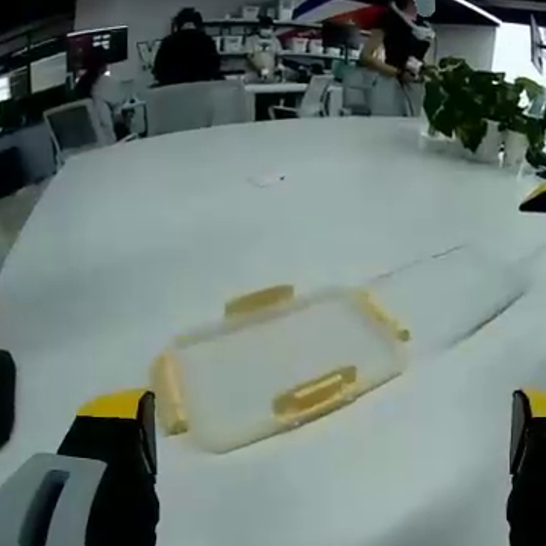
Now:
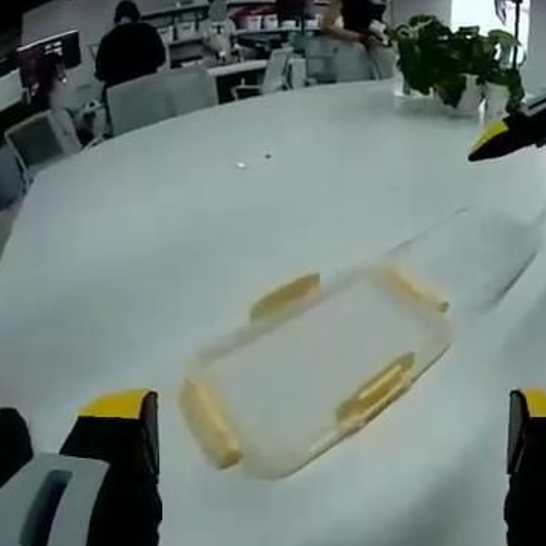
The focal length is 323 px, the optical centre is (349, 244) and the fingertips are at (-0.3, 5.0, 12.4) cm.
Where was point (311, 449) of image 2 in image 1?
[249, 435]
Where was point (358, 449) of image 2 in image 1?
[291, 445]
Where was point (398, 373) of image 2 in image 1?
[338, 383]
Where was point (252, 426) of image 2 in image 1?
[204, 407]
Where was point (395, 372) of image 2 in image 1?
[334, 381]
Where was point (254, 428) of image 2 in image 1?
[206, 408]
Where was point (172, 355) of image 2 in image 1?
[152, 335]
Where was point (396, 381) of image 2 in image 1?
[335, 390]
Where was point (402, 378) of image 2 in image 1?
[343, 389]
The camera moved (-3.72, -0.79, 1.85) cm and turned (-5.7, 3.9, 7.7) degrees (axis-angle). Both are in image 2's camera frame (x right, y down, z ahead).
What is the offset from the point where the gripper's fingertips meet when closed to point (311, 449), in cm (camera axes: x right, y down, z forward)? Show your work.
Same point in image 1: (249, 435)
Lens distortion: too large to triangulate
Depth ≈ 16.0 cm
Right of the camera ≈ -2.2 cm
Down from the camera ≈ 12.0 cm
From the fingertips = (right, down, depth) − fingertips = (-2.2, 12.0, 16.0) − (-0.3, 5.0, 12.4) = (-1.9, 7.0, 3.6) cm
Between the fingers? no
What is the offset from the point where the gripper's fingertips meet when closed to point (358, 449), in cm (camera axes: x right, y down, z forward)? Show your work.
Same point in image 1: (291, 445)
Lens distortion: too large to triangulate
Depth ≈ 16.1 cm
Right of the camera ≈ 0.5 cm
Down from the camera ≈ 12.0 cm
From the fingertips = (right, down, depth) − fingertips = (0.5, 12.0, 16.1) − (-0.3, 5.0, 12.4) = (0.8, 7.0, 3.7) cm
Between the fingers? no
